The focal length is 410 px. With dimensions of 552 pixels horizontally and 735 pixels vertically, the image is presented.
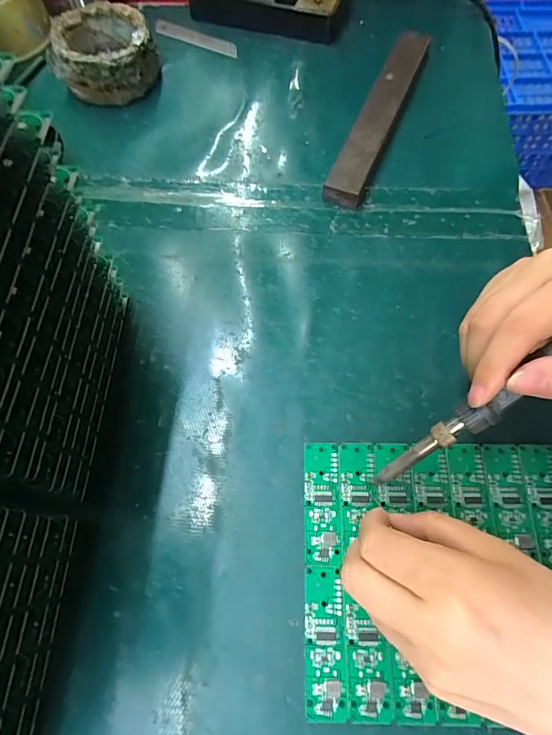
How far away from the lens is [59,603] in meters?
0.230

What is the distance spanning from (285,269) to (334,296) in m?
0.044

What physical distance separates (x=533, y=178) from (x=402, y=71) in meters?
0.783

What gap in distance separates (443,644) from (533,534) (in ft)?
0.360

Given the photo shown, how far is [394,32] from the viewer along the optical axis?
1.391 ft

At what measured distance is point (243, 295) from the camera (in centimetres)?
30.6

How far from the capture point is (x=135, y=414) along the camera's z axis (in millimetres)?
273

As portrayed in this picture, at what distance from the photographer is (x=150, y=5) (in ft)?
1.413

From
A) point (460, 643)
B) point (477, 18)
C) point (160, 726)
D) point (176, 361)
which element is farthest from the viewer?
point (477, 18)

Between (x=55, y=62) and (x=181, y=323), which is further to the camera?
(x=55, y=62)

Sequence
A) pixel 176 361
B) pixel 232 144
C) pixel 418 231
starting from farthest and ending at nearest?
pixel 232 144 → pixel 418 231 → pixel 176 361

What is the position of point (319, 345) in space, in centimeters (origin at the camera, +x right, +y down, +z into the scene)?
(3.1, -1.5, 29.0)

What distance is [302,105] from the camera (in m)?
0.380

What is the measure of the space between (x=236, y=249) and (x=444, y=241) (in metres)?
0.163

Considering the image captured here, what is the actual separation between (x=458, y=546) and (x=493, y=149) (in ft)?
1.110

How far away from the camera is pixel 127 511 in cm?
25.0

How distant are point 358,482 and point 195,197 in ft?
0.852

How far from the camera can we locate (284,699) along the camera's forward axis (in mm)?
208

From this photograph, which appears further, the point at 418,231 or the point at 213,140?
the point at 213,140

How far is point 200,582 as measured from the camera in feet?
0.762

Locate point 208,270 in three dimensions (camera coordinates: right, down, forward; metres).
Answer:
(-0.052, -0.074, 0.317)

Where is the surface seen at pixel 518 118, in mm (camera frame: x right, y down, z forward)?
(503, -515, 850)

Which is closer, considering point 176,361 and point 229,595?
point 229,595
